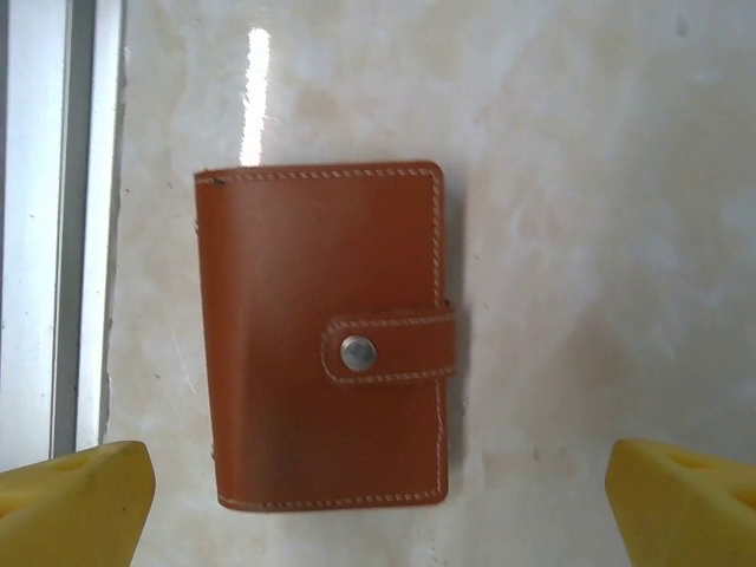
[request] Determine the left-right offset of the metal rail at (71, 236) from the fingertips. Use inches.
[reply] It's 4 inches to the left.
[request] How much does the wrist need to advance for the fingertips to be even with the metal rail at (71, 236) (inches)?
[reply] Something like 3 inches.
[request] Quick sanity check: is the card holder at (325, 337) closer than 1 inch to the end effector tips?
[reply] no
